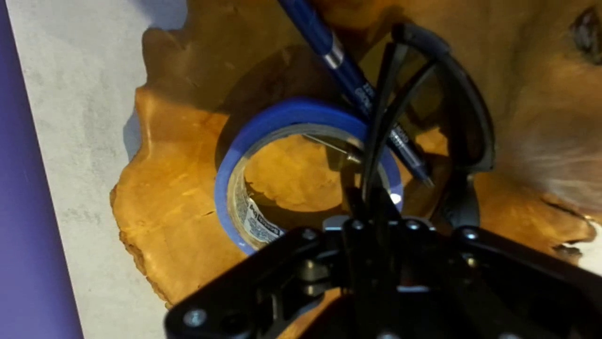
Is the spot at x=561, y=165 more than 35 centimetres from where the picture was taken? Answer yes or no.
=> No.
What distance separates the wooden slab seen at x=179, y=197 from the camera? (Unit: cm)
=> ~18.6 centimetres.
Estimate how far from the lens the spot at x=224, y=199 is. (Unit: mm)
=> ~171 millimetres.
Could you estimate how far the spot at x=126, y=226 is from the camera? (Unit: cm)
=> ~18.7 centimetres.
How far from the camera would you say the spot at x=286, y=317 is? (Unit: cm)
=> ~11.0 centimetres.
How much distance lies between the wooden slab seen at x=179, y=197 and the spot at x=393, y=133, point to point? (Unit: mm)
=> ~116 millimetres.
